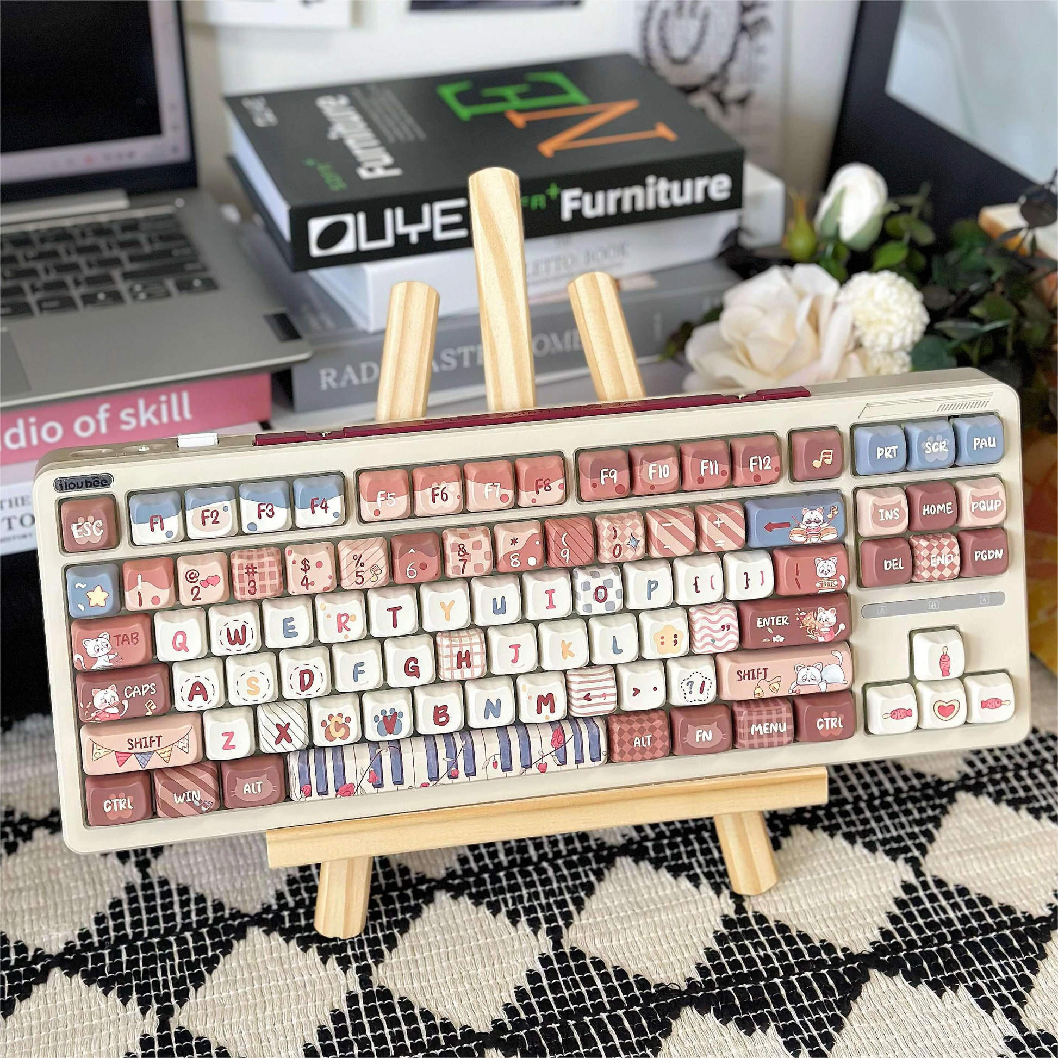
Q: Set the gripper width for the wooden easel: how wide is it?
(A) 4 inches
(B) 19 inches
(C) 41 inches
(D) 9 inches
A: (D)
Q: How much is the distance from the black book @ x=459, y=131 to the white book @ x=567, y=255? Roughly is fine.
A: 3 inches
Q: What would the white book @ x=567, y=255 measure tip to tip?
(A) 5 inches
(B) 9 inches
(C) 3 inches
(D) 1 inch
A: (B)
Q: Please tell me the depth of the white book @ x=567, y=255 as seen from the camera.
(A) 35 inches
(B) 19 inches
A: (A)
Q: Please compare the keycap set @ x=527, y=614 and the black book @ x=459, y=131 and say which is nearer to the camera.
(A) the black book
(B) the keycap set
A: (B)
Q: depth from camera for the wooden easel
(A) 52 inches
(B) 29 inches
(C) 16 inches
(D) 9 inches
A: (B)
